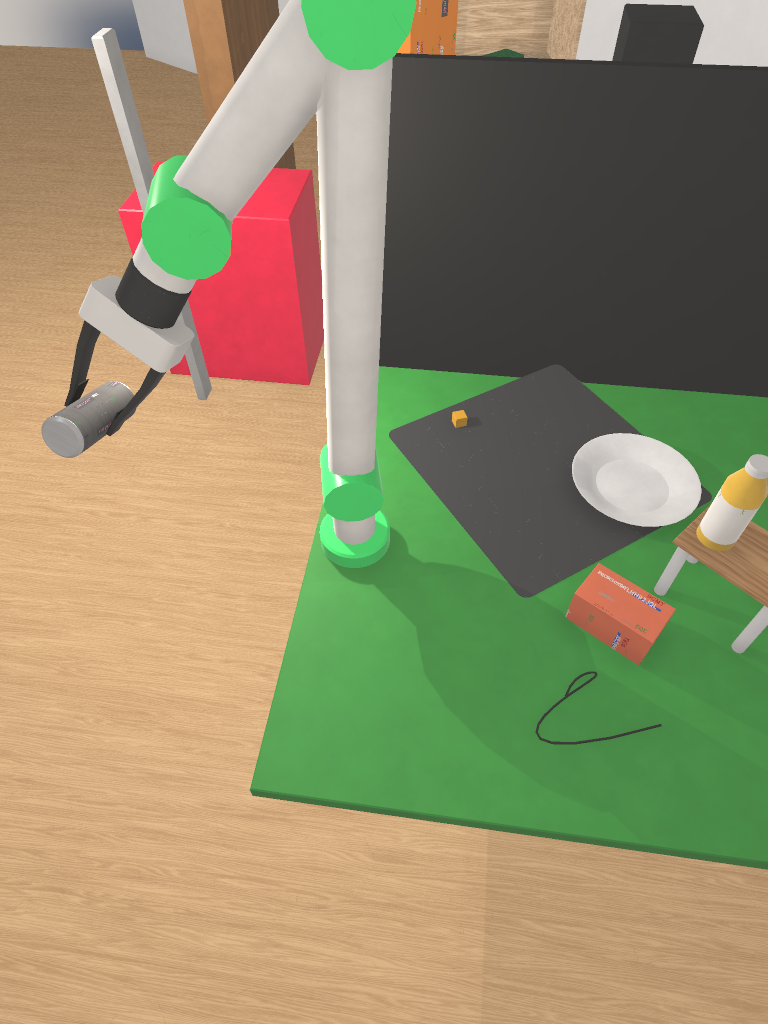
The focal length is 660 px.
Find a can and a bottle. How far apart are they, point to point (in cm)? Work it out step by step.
Can: pixel (85, 419), depth ≈ 78.2 cm
Bottle: pixel (735, 505), depth ≈ 85.0 cm
Gap across the image ≈ 81.3 cm
Depth gap = 85.0 − 78.2 = 6.8 cm
Total distance = √(gap across the image² + depth gap²) = √(81.3² + 6.8²) = 81.6 cm
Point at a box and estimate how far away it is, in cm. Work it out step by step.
Pixel: (619, 613)
Opposite edges: (580, 586), (657, 637)
Size in the image = √((657 − 580)² + (637 − 586)²) = 92 px
Real size ≈ 12.2 cm
Depth = focal length × real size / size in the image = 660 × 12.2 / 92 = 87.5 cm
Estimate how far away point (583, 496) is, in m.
1.11
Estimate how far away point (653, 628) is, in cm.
90.8
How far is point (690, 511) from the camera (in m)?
1.09
